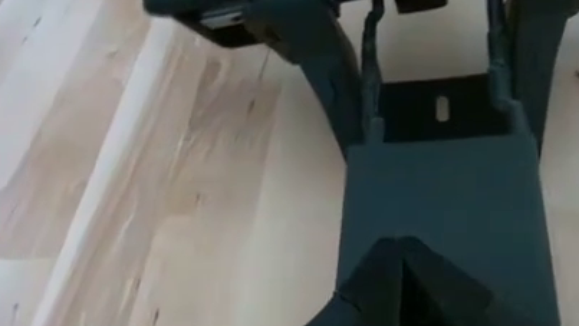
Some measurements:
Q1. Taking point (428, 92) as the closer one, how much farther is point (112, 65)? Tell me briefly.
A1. Close to 10.1 cm.

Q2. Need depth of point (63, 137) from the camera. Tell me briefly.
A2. Estimated at 20.8 cm.

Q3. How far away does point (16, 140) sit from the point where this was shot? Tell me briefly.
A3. I'd estimate 21.7 cm.

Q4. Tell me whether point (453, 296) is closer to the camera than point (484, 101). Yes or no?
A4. Yes

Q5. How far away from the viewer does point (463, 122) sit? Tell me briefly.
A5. About 11.3 cm.

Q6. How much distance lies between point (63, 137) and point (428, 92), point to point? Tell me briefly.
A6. Best guess: 15.7 cm.

